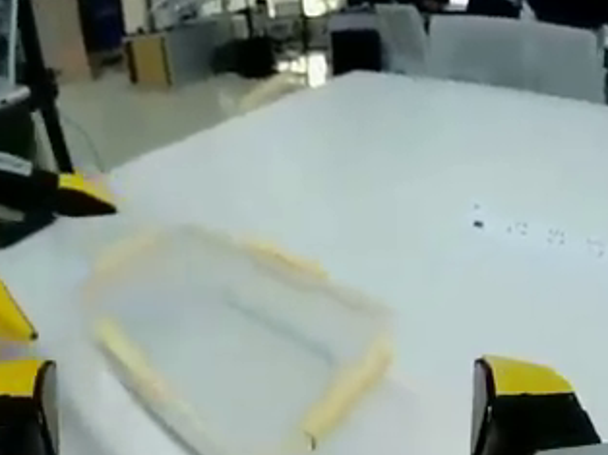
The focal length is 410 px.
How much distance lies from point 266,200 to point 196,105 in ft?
11.441

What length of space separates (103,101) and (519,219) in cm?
456.6

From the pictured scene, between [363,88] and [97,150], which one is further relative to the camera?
[97,150]

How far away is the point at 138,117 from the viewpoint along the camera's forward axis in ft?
11.263

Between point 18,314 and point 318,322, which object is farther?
point 318,322

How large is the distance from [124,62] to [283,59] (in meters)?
2.164

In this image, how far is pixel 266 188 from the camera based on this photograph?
49.3 centimetres

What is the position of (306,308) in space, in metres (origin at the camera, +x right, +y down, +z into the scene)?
(0.003, 0.064, 0.317)

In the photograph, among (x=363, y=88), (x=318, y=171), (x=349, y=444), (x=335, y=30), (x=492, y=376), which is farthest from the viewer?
(x=335, y=30)

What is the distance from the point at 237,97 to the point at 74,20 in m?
2.756

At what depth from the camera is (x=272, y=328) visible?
30.1cm

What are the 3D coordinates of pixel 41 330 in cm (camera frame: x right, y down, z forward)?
(-21.8, 9.6, 29.1)

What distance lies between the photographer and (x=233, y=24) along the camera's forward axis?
4.436 meters

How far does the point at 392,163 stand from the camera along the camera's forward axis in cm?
53.0

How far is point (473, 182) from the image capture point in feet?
1.529

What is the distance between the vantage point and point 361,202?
0.449 metres

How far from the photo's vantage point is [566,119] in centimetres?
63.6

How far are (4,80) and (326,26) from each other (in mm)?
4187

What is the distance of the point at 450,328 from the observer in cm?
28.4

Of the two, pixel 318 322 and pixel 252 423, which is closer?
pixel 252 423

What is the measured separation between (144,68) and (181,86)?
1.840 feet

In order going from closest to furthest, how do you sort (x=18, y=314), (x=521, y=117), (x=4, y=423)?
(x=4, y=423) < (x=18, y=314) < (x=521, y=117)

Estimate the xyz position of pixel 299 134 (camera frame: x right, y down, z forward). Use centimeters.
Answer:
(-0.7, -14.8, 64.6)
